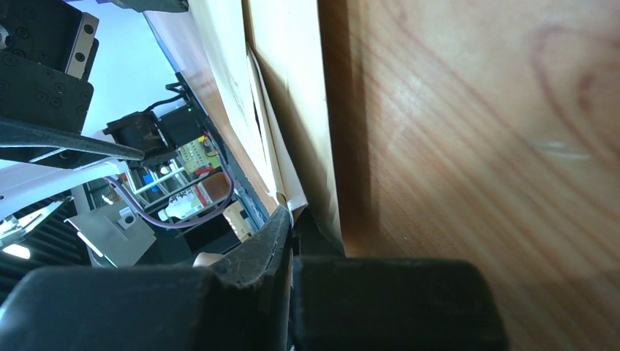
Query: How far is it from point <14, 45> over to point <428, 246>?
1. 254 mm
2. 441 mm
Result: 1
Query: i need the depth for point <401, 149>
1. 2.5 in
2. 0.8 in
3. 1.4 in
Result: 1
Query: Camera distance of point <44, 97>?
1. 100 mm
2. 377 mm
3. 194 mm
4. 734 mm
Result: 3
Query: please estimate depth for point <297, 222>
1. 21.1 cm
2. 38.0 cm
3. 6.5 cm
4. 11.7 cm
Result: 4
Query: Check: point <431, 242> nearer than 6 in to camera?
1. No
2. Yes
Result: 2
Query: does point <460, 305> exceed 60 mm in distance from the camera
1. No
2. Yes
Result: 1
